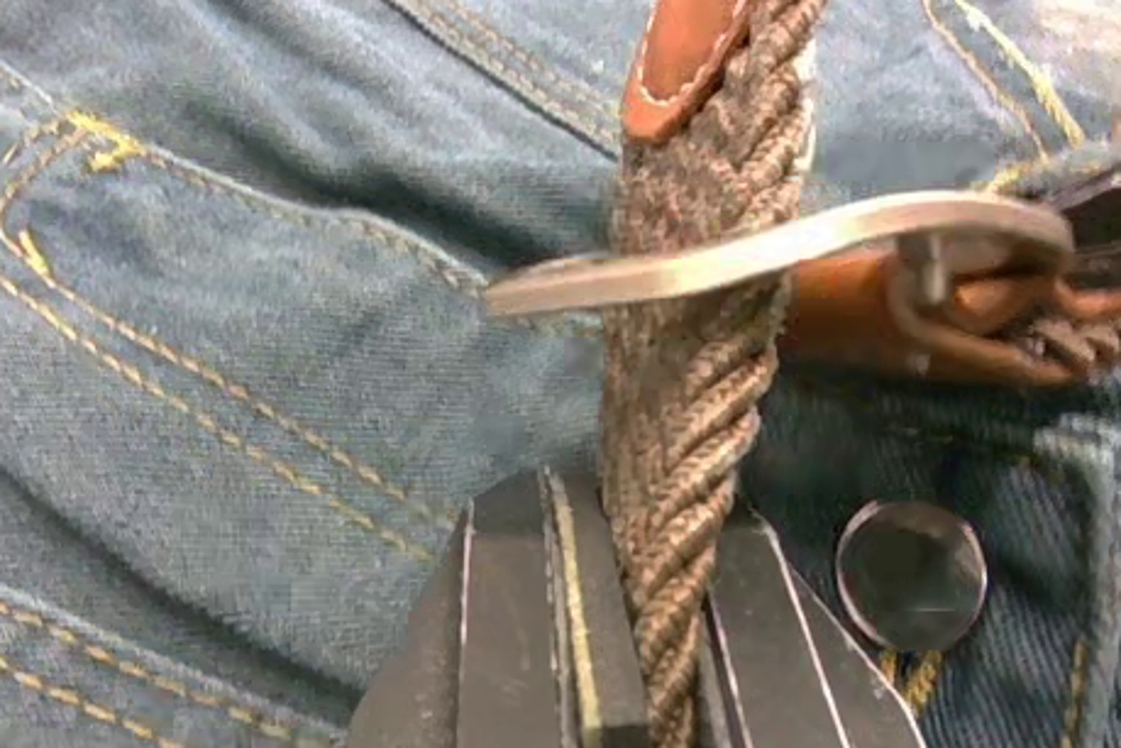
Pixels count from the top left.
How wide should I open the fingers to get around the round silver metal button, in centimetres? Return JSON.

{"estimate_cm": 1.5}

Looking at this photo, what's the depth of the round silver metal button, in centimetres? Return JSON.

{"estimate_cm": 9.9}

